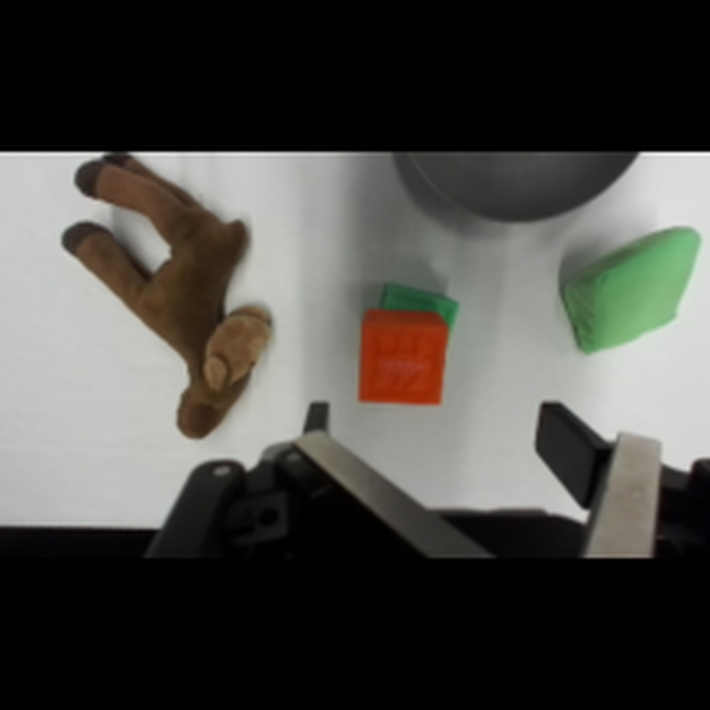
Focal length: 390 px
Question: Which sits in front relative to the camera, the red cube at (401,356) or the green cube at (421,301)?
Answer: red cube

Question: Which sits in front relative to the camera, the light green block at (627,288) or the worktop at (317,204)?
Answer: light green block

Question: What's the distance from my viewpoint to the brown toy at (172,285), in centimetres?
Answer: 29.9

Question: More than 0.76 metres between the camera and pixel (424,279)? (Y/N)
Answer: N

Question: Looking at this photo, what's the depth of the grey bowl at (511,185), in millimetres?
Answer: 314

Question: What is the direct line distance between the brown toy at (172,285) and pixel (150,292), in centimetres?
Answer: 1.7

